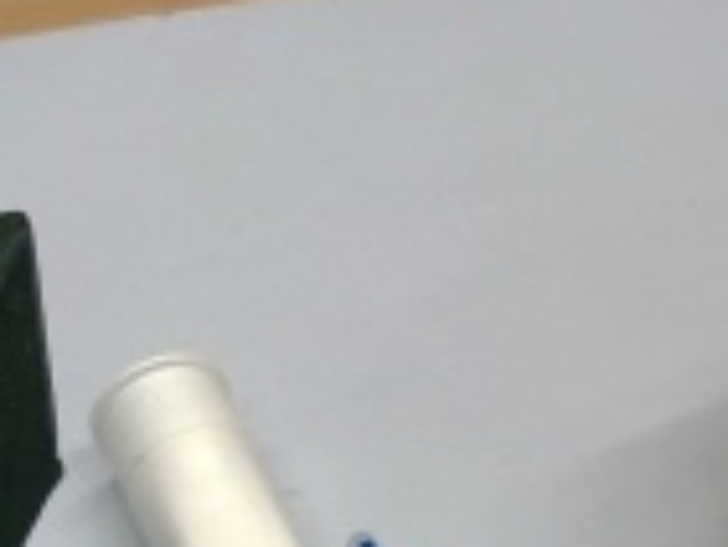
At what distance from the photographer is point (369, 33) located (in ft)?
1.257

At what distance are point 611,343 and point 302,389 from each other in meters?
0.073

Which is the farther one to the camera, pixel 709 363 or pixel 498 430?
pixel 709 363

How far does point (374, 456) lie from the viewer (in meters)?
0.224

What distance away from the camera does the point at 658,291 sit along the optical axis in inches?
10.79

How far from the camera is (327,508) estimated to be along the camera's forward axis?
0.696ft

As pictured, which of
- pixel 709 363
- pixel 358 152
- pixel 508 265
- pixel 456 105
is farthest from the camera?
pixel 456 105

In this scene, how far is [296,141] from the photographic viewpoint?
32.2cm

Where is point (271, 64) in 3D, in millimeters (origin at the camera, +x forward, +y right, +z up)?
(360, -29, 66)

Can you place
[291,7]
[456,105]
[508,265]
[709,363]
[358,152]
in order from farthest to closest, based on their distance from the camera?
[291,7], [456,105], [358,152], [508,265], [709,363]

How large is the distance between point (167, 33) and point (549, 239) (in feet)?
0.512

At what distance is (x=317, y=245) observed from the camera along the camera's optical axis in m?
0.282

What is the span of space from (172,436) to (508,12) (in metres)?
0.257

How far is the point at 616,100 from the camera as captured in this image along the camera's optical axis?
353mm

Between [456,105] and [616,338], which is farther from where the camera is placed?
[456,105]

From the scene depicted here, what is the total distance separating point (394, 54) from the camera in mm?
370

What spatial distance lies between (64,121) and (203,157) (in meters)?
0.044

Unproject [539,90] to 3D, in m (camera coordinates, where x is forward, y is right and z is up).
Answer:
(0.357, 0.056, 0.058)

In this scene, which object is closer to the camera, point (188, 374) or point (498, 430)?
point (188, 374)

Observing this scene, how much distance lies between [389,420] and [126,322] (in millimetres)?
65

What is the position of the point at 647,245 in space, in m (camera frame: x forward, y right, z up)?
(0.290, 0.074, 0.007)

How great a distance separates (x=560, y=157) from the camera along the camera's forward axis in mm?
324

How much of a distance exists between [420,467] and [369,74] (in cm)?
17.0
